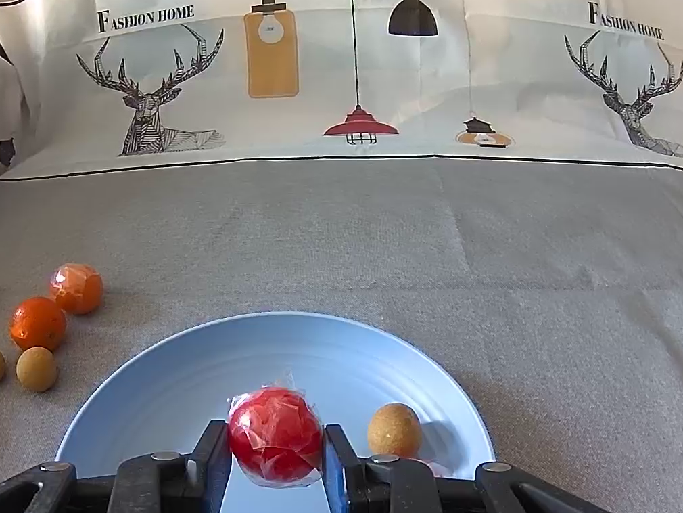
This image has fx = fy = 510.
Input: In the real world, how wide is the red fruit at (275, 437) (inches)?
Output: 1.0 inches
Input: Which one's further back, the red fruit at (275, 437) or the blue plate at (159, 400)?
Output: the blue plate
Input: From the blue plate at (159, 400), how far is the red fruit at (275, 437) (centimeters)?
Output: 14.2 centimeters
